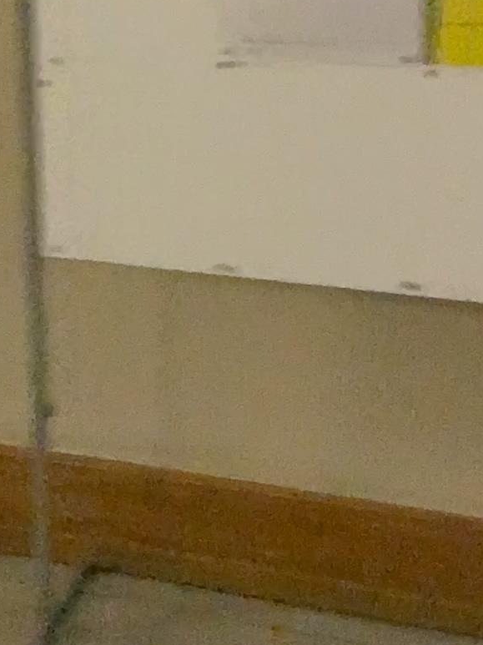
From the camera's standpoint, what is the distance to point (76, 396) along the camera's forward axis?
2606 mm

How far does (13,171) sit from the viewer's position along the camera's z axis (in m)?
2.47

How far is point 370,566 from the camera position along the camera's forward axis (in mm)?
2538

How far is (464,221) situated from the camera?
6.57 ft

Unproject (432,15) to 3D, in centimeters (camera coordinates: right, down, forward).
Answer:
(28, -44, 189)

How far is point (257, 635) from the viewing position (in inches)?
97.8

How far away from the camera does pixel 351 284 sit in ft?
6.87

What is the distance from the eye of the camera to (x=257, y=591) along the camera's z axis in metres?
2.59

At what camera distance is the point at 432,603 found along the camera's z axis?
2.52 metres

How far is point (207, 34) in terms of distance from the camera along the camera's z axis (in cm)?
199

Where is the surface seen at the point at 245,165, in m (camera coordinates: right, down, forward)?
(0.01, -0.24, 2.06)
